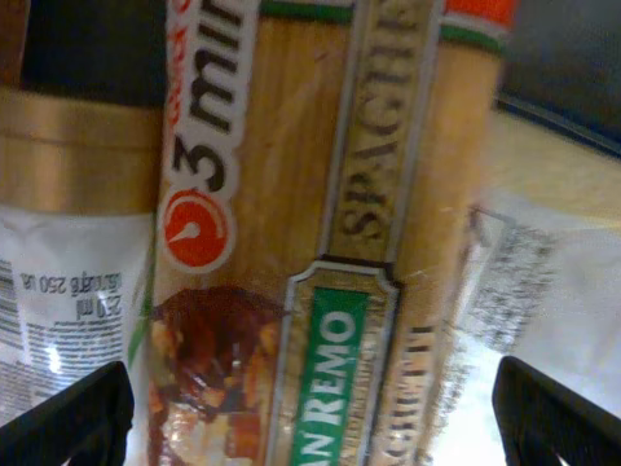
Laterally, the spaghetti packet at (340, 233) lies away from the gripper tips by 6 mm to the right.
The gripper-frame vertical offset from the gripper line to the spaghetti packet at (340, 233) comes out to 33 mm up.
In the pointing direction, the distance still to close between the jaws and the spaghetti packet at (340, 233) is 10 mm.
